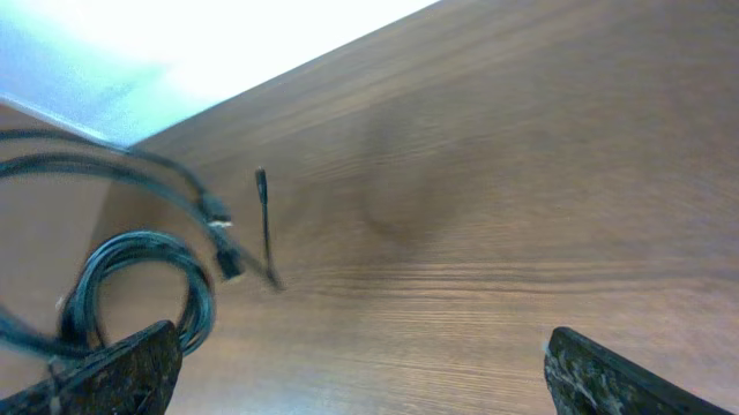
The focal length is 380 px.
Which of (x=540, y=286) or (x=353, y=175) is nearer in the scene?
(x=540, y=286)

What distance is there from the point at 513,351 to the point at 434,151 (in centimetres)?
23.4

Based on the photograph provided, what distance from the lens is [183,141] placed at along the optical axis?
837 millimetres

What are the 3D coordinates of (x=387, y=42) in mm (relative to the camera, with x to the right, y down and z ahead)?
(32, -251, 568)

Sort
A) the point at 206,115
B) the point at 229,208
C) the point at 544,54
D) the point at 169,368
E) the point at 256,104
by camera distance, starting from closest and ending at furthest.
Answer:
the point at 169,368, the point at 544,54, the point at 229,208, the point at 256,104, the point at 206,115

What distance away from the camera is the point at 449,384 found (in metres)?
0.349

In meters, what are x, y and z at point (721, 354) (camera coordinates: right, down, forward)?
(0.246, 0.102, 0.259)

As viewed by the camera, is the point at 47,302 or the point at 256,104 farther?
the point at 47,302

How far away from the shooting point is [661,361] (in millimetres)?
274

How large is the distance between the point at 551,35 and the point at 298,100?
395mm

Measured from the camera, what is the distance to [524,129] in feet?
1.302

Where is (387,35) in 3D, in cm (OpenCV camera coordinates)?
(3.2, -26.4, 57.4)

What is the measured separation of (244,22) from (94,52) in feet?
1.062

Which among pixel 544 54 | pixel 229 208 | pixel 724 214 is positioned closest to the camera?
pixel 724 214

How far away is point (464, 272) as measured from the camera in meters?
0.379

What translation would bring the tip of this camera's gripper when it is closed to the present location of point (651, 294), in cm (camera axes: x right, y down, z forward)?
(22.3, 3.4, 19.5)

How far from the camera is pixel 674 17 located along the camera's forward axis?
352mm

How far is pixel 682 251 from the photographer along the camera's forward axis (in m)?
0.289

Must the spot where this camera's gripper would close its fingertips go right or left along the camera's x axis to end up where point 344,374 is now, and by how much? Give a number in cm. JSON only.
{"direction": "left", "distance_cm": 2.4}

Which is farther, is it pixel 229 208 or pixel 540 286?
pixel 229 208

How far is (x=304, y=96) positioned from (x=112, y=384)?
2.012ft

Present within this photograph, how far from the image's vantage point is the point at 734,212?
0.280m

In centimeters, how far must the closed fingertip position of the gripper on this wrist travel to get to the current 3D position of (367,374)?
33.5

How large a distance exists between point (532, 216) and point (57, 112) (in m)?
1.074

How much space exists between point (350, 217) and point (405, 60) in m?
0.239

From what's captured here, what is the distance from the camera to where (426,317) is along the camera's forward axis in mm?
384

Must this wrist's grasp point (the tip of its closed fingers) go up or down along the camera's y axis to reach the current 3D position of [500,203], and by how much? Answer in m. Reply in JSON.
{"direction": "up", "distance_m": 0.039}
